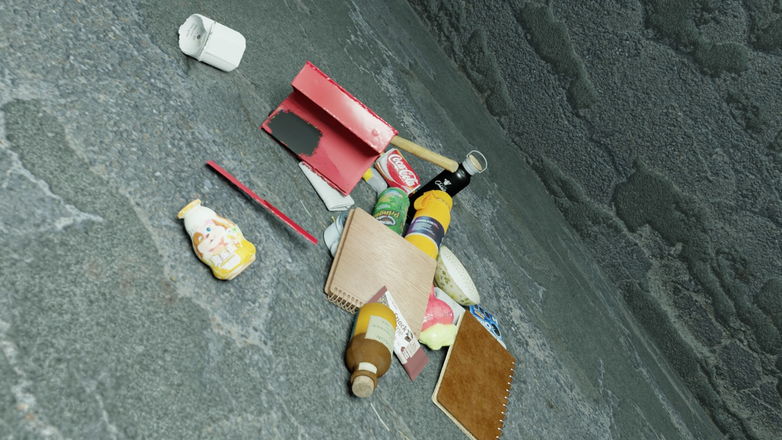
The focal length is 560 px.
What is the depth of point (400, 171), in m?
1.241
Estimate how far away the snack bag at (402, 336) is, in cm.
93.8
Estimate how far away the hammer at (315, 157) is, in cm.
119.4
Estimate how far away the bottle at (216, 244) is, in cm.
72.6
